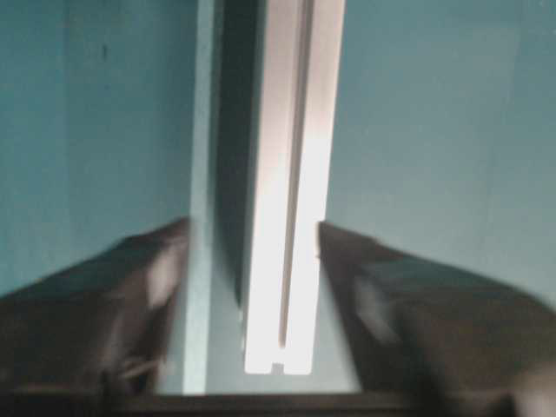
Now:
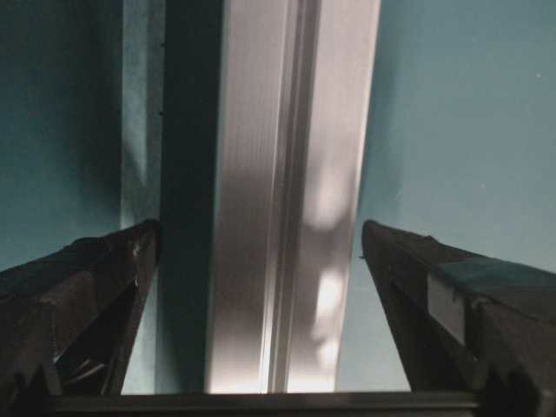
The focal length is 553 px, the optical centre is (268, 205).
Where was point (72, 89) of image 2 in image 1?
[166, 67]
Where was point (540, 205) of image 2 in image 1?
[462, 144]
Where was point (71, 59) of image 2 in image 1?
[166, 49]
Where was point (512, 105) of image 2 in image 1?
[441, 78]
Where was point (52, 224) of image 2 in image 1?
[150, 152]
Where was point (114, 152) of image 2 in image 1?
[190, 107]
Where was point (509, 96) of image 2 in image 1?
[439, 73]
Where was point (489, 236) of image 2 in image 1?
[428, 164]
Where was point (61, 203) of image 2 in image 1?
[156, 139]
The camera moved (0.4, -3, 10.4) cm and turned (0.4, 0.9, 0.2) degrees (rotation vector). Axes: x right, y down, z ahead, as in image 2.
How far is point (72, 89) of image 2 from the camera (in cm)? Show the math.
Match in image 1: (166, 67)
Lens distortion: small
Corrected for the turn = (166, 67) rotated by (-0.4, -0.9, -0.2) degrees = (157, 71)
Shift in x = 157 − 72 = 85 px
Pixels from centre = 157 − 268 = -111 px
Depth = (focal length × move right − pixels from centre × move ahead) / shift = (553 × 0.4 − (-111) × 10.4) / 85 = (221.2 − (-1154.4)) / 85 = 1375.6 / 85 = 16.2 cm
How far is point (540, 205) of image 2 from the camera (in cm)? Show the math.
Match in image 1: (462, 144)
Lens distortion: small
Corrected for the turn = (462, 144) rotated by (-0.4, -0.9, -0.2) degrees = (452, 148)
Shift in x = 452 − 540 = -88 px
Pixels from centre = 452 − 268 = 184 px
Depth = (focal length × move right − pixels from centre × move ahead) / shift = (553 × 0.4 − 184 × 10.4) / (-88) = (221.2 − 1913.6) / (-88) = -1692.4 / (-88) = 19.2 cm
